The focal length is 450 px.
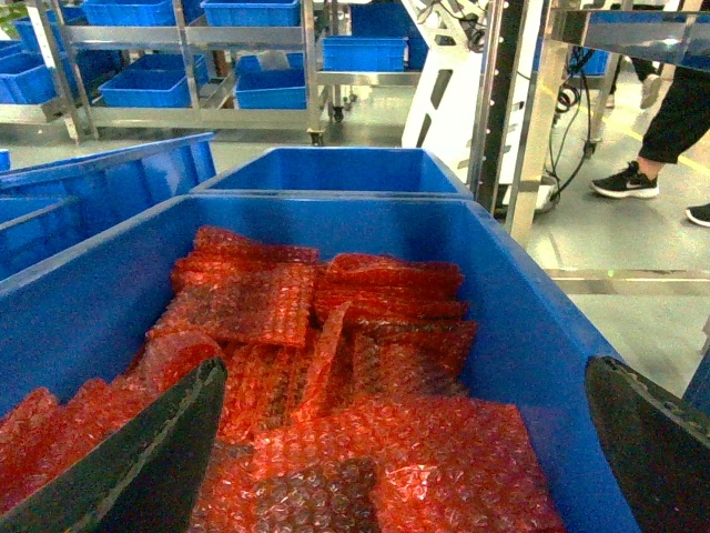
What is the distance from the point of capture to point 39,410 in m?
0.260

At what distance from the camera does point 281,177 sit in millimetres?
955

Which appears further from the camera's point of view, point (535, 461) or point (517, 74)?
point (517, 74)

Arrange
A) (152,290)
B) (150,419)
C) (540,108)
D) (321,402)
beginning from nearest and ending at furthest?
(150,419) < (321,402) < (152,290) < (540,108)

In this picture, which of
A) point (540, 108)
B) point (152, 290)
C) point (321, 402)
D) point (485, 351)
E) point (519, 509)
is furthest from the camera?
point (540, 108)

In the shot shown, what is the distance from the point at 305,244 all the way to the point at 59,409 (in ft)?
1.021

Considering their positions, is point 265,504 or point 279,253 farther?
point 279,253

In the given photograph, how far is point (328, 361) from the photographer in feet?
1.091

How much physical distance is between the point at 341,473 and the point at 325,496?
1.4 cm

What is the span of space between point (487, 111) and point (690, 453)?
0.751m

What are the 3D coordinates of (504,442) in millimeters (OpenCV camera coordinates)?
(81, 96, 254)

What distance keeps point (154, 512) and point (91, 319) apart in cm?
31.2

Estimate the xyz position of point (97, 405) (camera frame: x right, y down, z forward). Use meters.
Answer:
(-0.173, 0.085, 0.289)

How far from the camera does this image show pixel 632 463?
0.084m

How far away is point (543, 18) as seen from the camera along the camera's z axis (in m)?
0.676

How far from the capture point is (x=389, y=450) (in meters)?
0.242

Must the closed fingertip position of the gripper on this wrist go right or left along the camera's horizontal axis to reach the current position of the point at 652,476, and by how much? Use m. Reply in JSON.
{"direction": "right", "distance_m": 0.043}

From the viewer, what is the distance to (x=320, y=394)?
0.978 feet

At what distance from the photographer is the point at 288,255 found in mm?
488

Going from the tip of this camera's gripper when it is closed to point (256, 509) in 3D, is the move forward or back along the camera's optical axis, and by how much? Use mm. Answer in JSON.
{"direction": "forward", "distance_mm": 120}

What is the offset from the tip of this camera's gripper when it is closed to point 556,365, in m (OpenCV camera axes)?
(0.094, 0.025, 0.134)

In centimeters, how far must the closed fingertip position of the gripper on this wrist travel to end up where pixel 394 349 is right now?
29.9

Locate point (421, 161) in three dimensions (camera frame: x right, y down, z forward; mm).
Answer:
(126, -246, 958)

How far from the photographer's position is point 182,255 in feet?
1.586

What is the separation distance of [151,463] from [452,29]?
1.548 m

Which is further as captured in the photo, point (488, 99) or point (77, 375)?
point (488, 99)

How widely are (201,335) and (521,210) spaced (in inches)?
25.38
